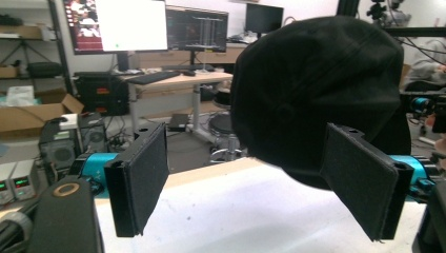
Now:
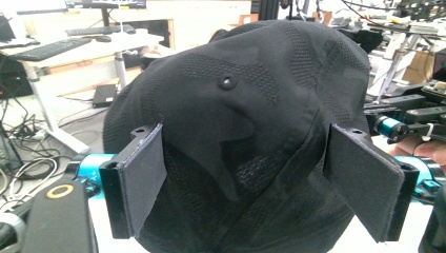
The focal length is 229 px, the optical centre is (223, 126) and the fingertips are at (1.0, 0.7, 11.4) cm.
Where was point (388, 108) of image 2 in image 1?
[423, 93]
